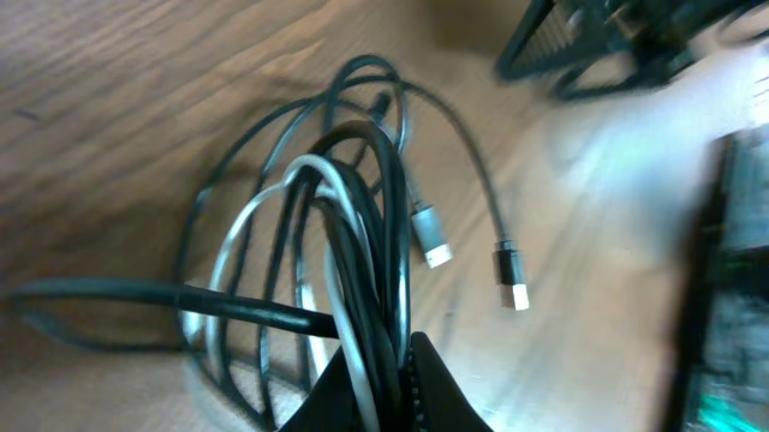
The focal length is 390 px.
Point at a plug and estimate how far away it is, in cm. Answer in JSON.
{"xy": [508, 263], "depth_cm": 28.8}
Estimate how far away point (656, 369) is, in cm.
31.4
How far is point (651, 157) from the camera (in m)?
0.390
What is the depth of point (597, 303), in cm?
31.0
